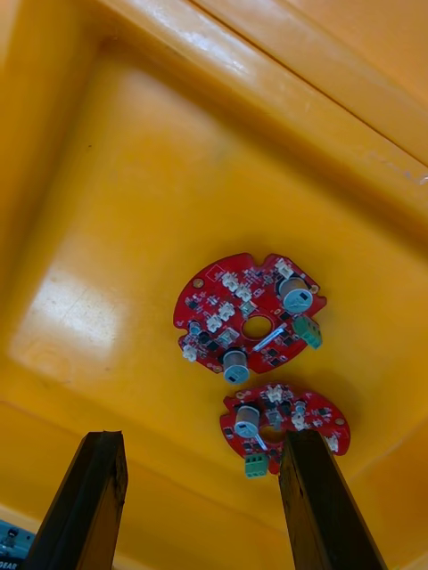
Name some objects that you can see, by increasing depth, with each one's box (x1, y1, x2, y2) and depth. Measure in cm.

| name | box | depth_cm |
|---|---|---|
| red circuit board | [173, 253, 326, 373] | 20.9 |
| red circuit board | [219, 384, 350, 475] | 24.1 |

